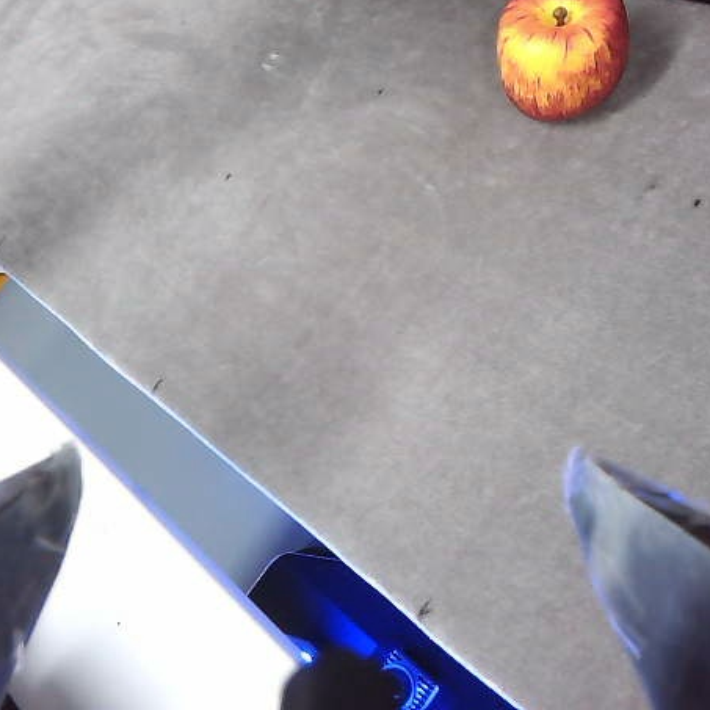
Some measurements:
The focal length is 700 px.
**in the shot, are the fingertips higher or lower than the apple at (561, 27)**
Lower.

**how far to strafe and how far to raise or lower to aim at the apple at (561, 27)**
Right by 12.0 centimetres, up by 8.6 centimetres.

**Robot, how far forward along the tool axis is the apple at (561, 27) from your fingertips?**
Approximately 27.9 centimetres.

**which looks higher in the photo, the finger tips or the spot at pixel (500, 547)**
The finger tips.

